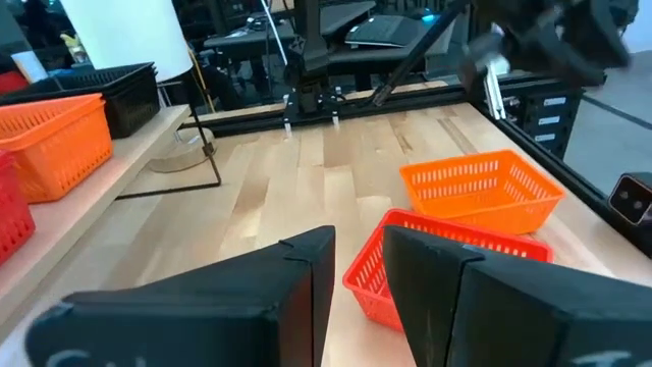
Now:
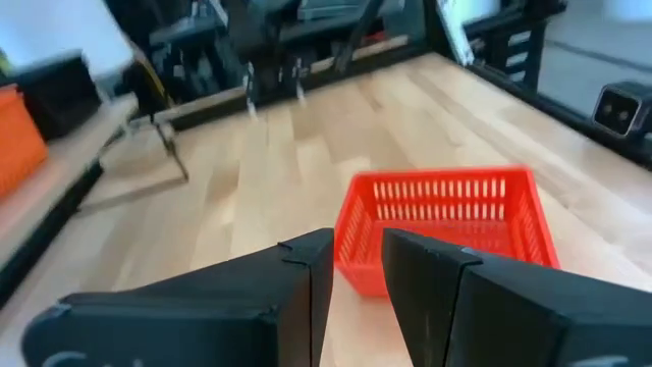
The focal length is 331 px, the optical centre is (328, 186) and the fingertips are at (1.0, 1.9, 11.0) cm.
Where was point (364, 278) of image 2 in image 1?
[375, 306]
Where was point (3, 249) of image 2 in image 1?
[70, 238]
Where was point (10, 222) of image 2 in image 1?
[78, 215]
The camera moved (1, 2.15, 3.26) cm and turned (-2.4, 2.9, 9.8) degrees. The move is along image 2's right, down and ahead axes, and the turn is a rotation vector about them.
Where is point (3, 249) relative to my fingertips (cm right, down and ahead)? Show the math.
In image 1: (70, 238)
Lens distortion: small
Without the rotation = (70, 238) rotated by (2.4, -2.9, -9.8) degrees = (57, 272)
Disparity in x = 57 - 3 = 54 px
Pixels from centre = 57 - 328 = -271 px
Depth = (focal length * move right - pixels from centre * move ahead) / disparity = (331 * 1 - (-271) * 3.26) / 54 = (331 - (-883.46)) / 54 = 1214.46 / 54 = 22.5 cm
Right of the camera: about -22.4 cm
Down from the camera: about 4.3 cm
From the fingertips = (right, down, depth) - fingertips = (-22.4, 4.3, 22.5) - (1.0, 1.9, 11.0) = (-23.4, 2.4, 11.5) cm
Between the fingers? no
